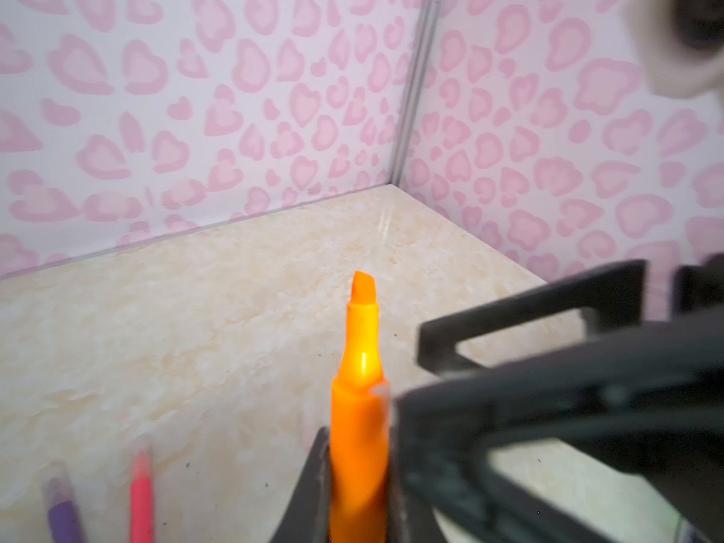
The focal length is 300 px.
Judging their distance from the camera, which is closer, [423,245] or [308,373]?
[308,373]

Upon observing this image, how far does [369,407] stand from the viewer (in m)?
0.070

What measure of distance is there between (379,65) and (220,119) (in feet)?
1.205

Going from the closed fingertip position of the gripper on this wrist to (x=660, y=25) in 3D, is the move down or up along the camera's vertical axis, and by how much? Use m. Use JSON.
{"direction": "up", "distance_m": 0.112}

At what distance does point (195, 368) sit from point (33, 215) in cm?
33.3

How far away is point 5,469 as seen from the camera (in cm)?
26.1

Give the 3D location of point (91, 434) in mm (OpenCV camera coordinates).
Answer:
(-264, 149, 291)

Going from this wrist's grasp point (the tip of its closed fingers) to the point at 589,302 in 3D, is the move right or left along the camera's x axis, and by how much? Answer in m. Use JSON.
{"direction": "right", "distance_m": 0.081}

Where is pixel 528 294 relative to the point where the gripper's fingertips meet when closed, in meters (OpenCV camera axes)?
(0.062, -0.043, 0.015)

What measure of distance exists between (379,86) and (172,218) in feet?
1.693

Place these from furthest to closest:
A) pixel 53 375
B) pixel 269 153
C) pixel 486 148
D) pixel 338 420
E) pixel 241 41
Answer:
1. pixel 486 148
2. pixel 269 153
3. pixel 241 41
4. pixel 53 375
5. pixel 338 420

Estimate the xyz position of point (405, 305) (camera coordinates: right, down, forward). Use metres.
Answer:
(0.069, 0.053, 0.499)

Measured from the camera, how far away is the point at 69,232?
1.513 ft

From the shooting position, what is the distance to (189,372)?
1.166 feet

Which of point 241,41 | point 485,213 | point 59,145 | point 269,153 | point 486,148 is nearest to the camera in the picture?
point 59,145

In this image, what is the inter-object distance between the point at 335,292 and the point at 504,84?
52.5 cm

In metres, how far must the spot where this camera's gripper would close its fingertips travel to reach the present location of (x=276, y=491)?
0.250

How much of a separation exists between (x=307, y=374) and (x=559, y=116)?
2.018 feet

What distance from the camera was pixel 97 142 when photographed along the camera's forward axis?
0.431 meters

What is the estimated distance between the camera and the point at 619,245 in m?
0.564

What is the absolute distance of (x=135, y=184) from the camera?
0.488 meters

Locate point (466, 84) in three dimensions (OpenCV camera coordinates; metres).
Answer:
(0.230, -0.385, 0.676)

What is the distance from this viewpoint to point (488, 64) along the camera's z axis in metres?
0.631

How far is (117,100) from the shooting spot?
16.70 inches

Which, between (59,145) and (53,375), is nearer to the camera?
(53,375)

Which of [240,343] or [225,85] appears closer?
[240,343]

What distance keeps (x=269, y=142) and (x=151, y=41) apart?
22.1 cm
